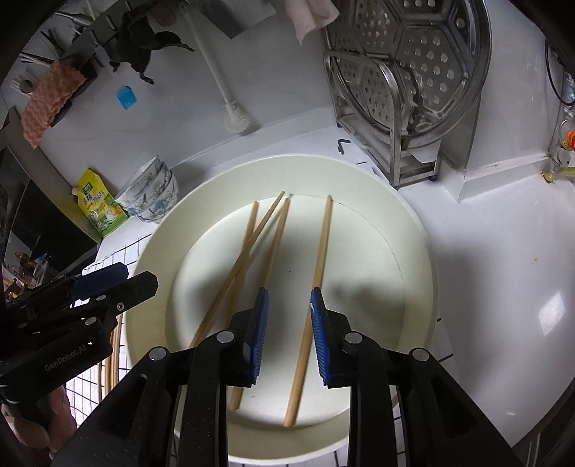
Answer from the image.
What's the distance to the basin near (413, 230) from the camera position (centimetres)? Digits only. 15.1
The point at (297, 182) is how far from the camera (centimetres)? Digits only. 25.7
